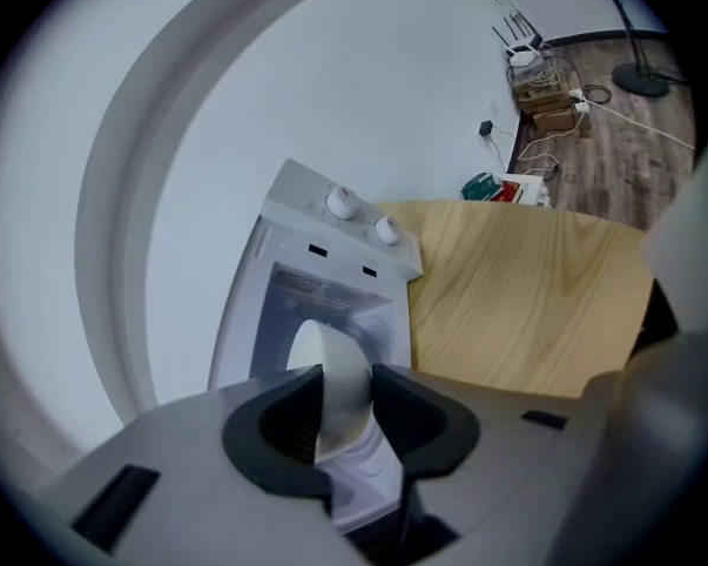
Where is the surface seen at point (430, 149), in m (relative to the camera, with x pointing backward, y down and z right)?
(-0.544, -0.501, 0.291)

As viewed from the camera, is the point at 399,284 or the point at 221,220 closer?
the point at 399,284

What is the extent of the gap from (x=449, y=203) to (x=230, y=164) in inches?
21.31

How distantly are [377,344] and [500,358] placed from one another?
0.169 metres

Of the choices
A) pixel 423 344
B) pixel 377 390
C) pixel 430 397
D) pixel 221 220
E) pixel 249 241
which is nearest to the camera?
pixel 430 397

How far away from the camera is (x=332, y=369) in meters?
0.098

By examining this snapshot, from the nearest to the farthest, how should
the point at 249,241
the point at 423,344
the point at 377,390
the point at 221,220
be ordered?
the point at 377,390 → the point at 249,241 → the point at 423,344 → the point at 221,220

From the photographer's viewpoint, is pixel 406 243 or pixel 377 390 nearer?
pixel 377 390

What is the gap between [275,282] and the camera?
0.711 feet

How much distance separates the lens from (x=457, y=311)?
0.739 ft

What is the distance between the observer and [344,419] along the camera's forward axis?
0.291ft

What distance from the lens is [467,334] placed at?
206mm

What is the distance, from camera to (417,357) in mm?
250

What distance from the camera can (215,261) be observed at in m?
0.446

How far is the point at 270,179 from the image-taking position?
42.1 centimetres

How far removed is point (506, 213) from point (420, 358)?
0.242m

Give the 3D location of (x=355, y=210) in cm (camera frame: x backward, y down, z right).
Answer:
(-20.1, -8.6, 0.2)

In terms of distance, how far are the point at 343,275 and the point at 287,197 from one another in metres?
0.111

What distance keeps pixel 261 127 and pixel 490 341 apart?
0.669 m

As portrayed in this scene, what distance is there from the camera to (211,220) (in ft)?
1.314

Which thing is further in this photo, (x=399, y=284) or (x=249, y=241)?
(x=399, y=284)

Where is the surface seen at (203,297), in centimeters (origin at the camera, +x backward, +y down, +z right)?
(-46.8, 5.0, -48.4)

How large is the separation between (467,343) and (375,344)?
13.4 cm
